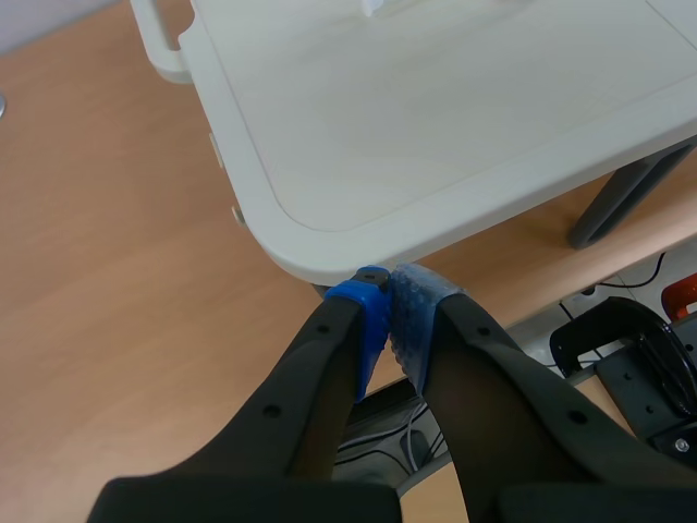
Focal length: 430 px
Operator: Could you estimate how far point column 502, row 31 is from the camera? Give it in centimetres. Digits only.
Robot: 26.5
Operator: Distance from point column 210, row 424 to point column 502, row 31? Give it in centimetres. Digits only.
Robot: 42.4
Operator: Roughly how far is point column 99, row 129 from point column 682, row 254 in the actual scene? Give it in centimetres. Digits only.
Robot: 127.0
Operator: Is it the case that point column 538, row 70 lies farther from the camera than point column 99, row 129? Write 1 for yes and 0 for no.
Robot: 0
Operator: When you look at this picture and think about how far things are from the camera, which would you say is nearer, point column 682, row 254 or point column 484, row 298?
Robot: point column 484, row 298
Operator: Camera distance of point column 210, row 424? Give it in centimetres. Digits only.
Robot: 43.5
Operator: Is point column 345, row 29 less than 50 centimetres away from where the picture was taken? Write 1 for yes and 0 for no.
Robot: 1
